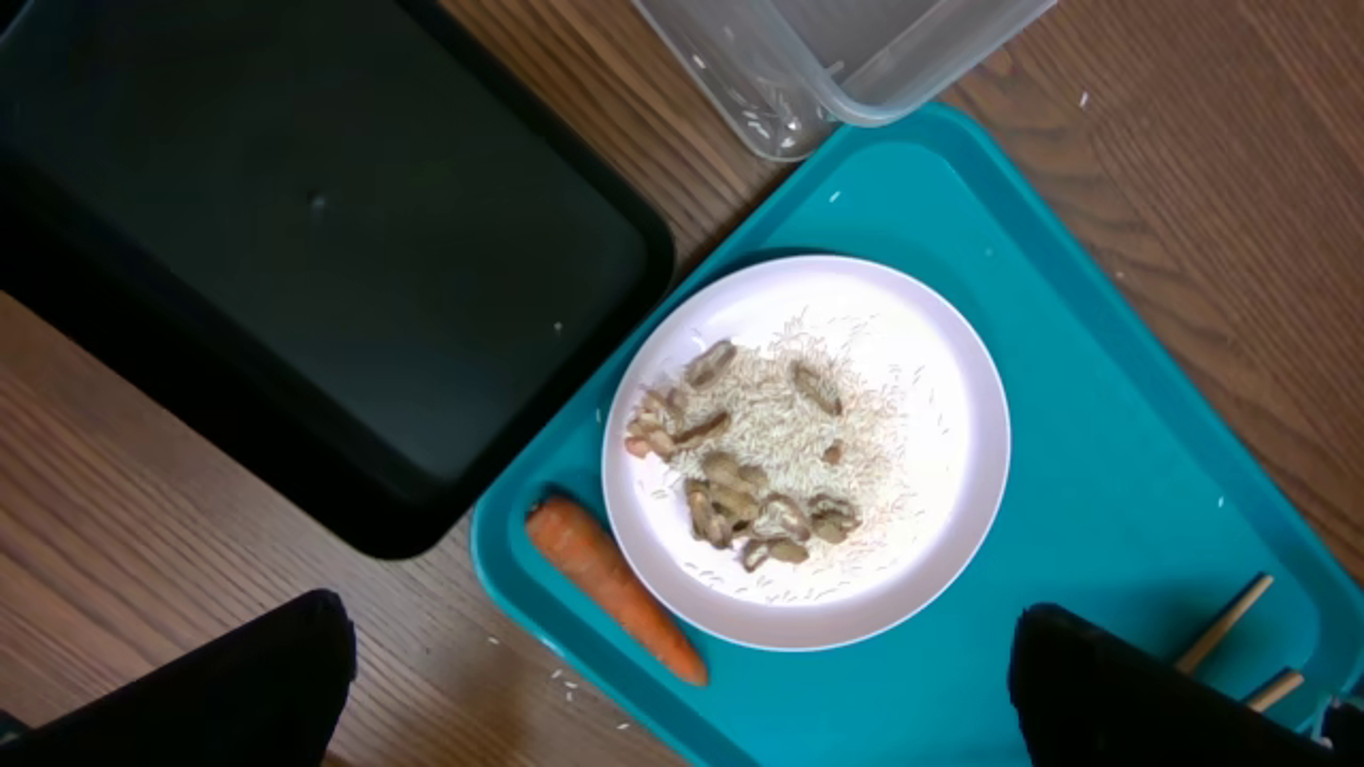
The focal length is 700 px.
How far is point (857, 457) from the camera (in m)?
0.322
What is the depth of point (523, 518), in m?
0.324
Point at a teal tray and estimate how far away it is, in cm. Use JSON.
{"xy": [1147, 518], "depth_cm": 35.3}
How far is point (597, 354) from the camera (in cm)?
31.1
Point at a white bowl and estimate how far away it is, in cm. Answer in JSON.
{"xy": [868, 307], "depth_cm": 31.3}
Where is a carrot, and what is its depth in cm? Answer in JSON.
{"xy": [570, 540], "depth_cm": 30.7}
